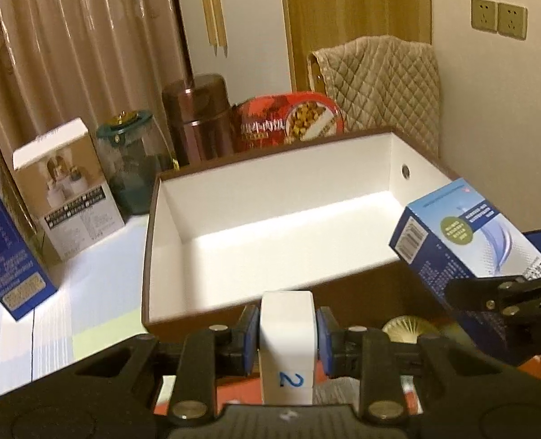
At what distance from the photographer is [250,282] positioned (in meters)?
0.41

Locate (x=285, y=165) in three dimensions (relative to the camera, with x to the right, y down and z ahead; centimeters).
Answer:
(1.9, -7.3, 45.3)

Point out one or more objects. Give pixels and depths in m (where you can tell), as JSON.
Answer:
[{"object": "white power cube", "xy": [287, 347], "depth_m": 0.124}, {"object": "small fan", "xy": [411, 329]}]

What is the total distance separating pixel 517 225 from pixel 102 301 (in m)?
1.05

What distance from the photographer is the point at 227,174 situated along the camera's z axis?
1.452ft

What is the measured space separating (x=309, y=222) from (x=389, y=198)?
139 mm

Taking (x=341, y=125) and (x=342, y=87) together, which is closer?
(x=341, y=125)

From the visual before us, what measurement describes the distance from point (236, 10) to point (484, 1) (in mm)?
669

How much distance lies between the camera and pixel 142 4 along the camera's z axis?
1109 millimetres

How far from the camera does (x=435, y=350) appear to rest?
8.1cm

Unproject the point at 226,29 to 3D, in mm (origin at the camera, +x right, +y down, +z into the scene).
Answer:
(-134, -556, 862)

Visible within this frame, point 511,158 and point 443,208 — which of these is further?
point 511,158

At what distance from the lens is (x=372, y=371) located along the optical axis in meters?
0.07

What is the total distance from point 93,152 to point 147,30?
104.3 cm

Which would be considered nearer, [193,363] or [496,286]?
[193,363]

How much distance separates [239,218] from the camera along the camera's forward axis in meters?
0.49

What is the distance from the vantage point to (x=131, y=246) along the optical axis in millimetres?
499

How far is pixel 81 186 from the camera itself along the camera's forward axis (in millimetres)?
462
